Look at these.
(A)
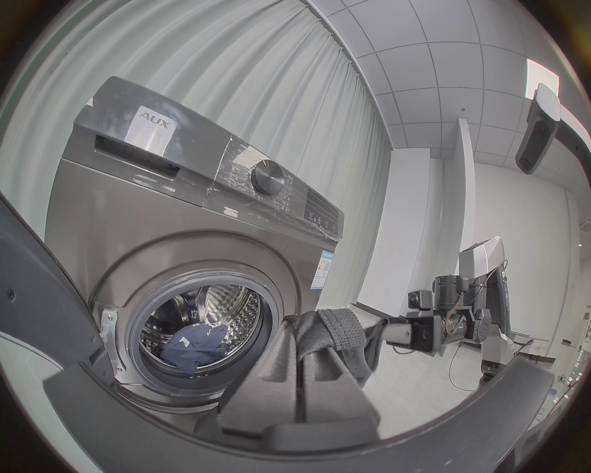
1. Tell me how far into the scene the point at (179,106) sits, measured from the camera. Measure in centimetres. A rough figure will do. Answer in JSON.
{"estimate_cm": 15}
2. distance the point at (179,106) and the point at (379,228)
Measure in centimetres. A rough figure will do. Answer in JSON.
{"estimate_cm": 251}
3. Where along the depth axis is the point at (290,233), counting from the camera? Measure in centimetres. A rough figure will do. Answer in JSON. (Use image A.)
{"estimate_cm": 33}
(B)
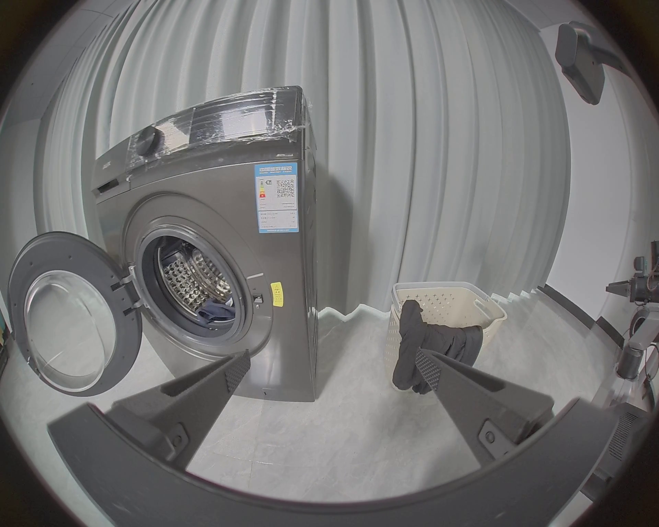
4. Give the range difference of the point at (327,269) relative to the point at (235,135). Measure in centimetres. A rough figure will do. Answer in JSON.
{"estimate_cm": 71}
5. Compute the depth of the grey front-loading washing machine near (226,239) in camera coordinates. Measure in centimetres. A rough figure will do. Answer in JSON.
{"estimate_cm": 30}
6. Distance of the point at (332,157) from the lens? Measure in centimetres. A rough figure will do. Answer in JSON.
{"estimate_cm": 74}
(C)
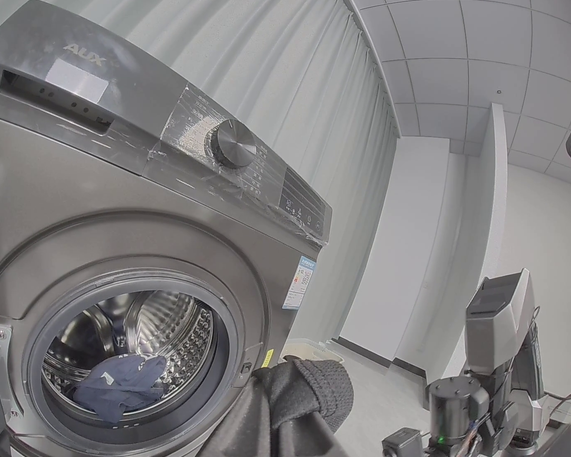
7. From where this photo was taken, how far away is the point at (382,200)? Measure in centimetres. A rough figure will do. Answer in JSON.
{"estimate_cm": 236}
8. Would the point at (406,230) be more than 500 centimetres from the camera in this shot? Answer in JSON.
{"estimate": false}
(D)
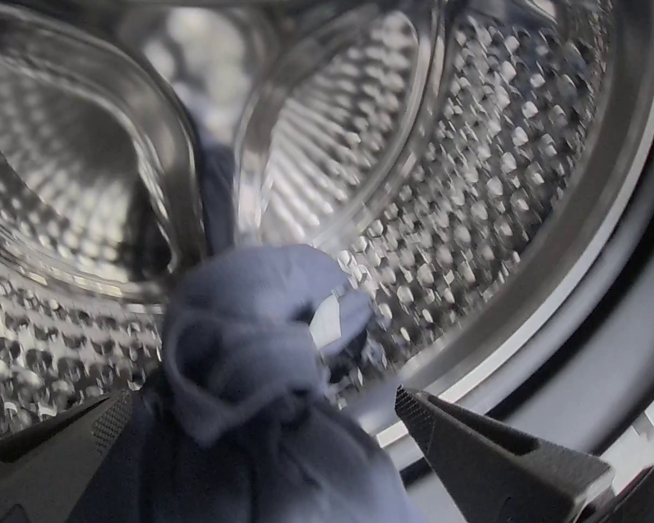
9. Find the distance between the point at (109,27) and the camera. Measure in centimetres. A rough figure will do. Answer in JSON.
{"estimate_cm": 11}
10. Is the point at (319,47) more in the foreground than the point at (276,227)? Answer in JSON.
{"estimate": true}
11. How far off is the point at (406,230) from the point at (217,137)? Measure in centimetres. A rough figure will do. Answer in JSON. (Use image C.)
{"estimate_cm": 244}
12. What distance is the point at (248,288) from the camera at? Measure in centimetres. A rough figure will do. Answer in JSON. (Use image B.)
{"estimate_cm": 34}
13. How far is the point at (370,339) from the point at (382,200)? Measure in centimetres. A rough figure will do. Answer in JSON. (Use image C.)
{"estimate_cm": 152}
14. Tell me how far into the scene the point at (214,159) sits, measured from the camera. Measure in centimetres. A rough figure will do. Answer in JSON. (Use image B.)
{"estimate_cm": 23}
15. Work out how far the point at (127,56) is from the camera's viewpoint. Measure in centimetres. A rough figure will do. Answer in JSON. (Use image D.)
{"estimate_cm": 13}
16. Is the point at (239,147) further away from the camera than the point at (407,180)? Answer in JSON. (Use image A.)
{"estimate": false}
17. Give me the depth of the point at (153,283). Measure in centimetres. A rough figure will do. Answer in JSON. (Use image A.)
{"estimate_cm": 18}
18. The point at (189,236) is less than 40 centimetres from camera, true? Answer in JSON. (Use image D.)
{"estimate": true}
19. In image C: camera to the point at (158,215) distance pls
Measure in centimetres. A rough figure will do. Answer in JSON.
{"estimate_cm": 21}
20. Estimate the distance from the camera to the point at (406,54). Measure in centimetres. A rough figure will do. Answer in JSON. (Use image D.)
{"estimate_cm": 23}
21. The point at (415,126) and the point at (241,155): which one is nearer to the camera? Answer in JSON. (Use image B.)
{"estimate": "point at (241,155)"}
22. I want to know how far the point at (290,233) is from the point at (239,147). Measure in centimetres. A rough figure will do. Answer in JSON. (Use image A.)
{"estimate_cm": 19}
